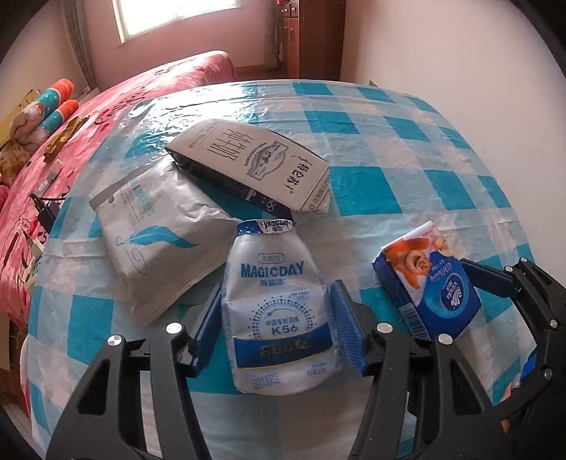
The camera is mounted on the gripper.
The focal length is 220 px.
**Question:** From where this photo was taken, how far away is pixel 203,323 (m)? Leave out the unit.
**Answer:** 0.080

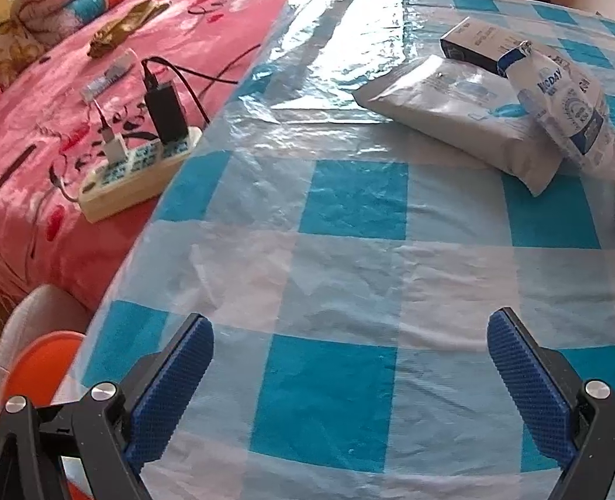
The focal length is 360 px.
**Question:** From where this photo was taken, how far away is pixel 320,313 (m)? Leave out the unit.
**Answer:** 0.165

